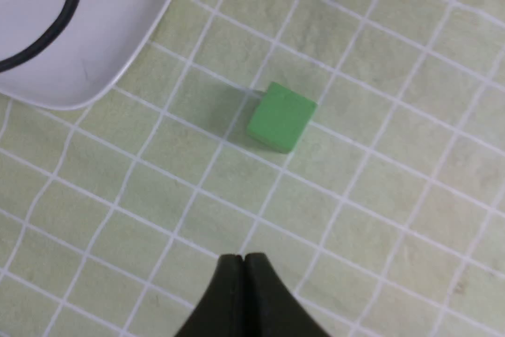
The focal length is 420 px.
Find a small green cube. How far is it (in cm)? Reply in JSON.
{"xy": [284, 111], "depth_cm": 27.1}
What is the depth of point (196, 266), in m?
0.304
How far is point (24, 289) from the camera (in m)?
0.306
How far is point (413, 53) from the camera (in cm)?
30.4
